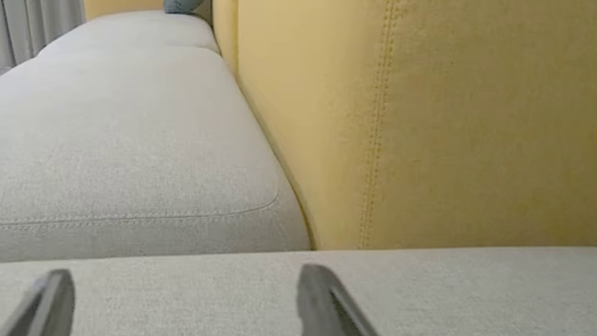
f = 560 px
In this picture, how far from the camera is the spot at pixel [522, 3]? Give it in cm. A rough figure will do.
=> 48
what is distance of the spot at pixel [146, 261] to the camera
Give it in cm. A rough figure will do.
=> 39
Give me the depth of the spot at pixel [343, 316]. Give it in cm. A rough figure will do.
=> 9
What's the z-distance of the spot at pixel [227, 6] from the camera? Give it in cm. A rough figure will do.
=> 166
